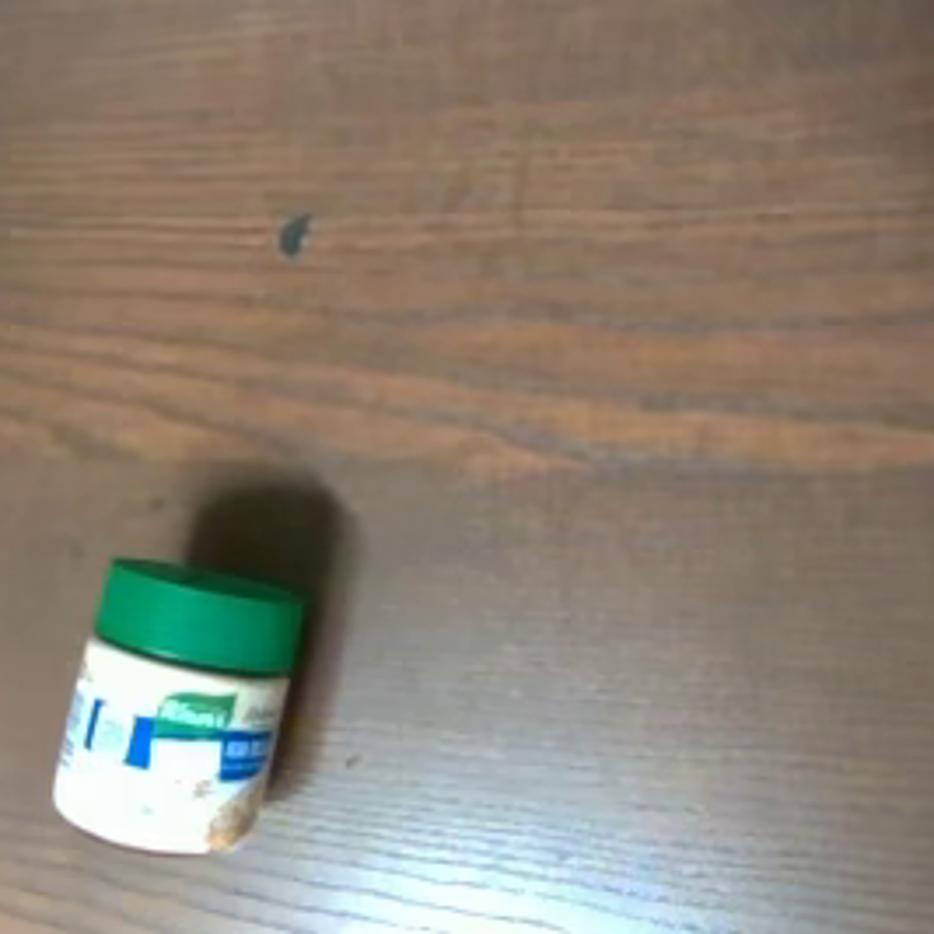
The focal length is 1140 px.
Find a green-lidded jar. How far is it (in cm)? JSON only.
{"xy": [197, 631], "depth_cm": 35.0}
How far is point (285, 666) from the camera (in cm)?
37.5
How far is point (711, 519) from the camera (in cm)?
36.9
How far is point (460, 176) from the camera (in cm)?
40.1
